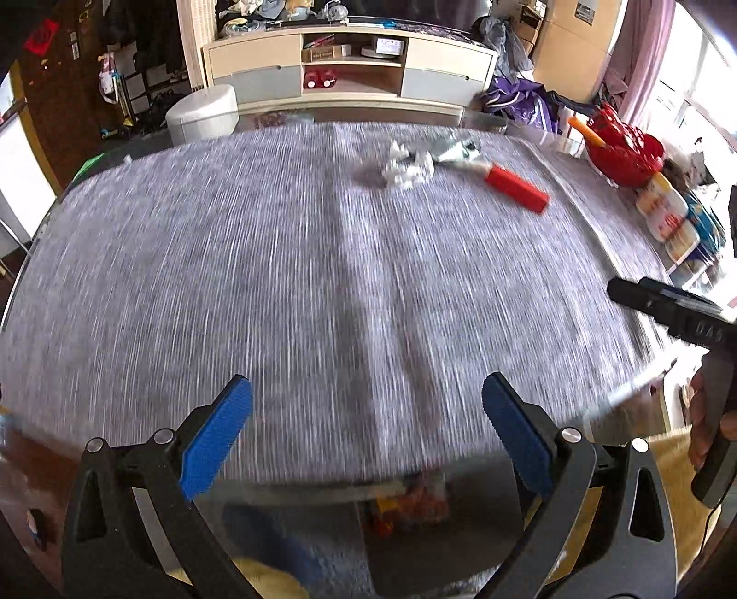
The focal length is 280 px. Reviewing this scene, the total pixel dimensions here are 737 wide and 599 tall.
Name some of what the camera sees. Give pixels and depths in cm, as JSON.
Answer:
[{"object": "red box", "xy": [518, 188], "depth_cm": 27.2}, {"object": "crumpled paper", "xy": [407, 166], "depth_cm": 25.0}, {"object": "grey cloth", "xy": [299, 285], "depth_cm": 20.0}]

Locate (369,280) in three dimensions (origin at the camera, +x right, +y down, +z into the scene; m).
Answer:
(0.000, -0.012, 0.206)

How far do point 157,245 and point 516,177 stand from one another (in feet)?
1.266

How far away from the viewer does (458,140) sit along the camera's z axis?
0.286 meters

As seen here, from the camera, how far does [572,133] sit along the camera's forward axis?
116.5 centimetres

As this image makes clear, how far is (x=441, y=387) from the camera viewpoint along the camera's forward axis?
0.551 ft

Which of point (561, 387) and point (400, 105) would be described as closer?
point (561, 387)

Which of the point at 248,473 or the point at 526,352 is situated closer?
the point at 248,473

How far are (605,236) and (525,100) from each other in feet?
4.824

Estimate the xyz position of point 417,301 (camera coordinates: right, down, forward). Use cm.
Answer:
(3.4, 0.3, 20.0)

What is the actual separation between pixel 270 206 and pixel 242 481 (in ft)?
0.733

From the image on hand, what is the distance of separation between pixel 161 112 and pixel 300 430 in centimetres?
199.6

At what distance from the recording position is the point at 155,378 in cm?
15.0

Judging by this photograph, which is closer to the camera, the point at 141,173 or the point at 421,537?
the point at 141,173

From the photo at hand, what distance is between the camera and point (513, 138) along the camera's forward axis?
14.91 inches

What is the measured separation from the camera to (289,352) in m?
0.173

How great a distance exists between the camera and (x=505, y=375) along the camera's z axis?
0.574ft

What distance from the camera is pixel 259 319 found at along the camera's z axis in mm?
183
